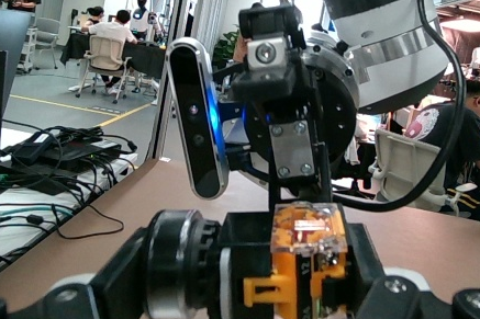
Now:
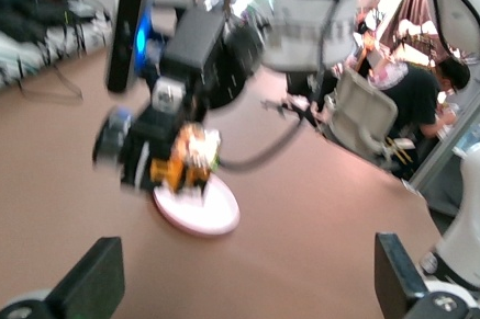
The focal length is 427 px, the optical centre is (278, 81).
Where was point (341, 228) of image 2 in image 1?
[439, 288]
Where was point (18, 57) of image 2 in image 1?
[52, 207]
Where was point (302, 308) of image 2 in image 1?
out of view
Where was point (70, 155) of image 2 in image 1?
hidden
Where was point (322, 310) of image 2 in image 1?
out of view
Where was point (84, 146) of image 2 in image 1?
hidden
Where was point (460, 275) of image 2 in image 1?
out of view
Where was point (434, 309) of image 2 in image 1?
on the gripper
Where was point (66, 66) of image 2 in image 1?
[101, 202]
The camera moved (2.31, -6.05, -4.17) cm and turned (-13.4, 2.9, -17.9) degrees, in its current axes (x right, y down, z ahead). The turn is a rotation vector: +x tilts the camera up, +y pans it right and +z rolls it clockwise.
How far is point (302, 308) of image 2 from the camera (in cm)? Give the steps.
In image 1: out of view, so can't triangulate
Estimated depth: about 74.0 cm
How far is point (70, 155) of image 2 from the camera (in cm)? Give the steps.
In image 1: hidden, so can't triangulate
Estimated depth: about 79.1 cm
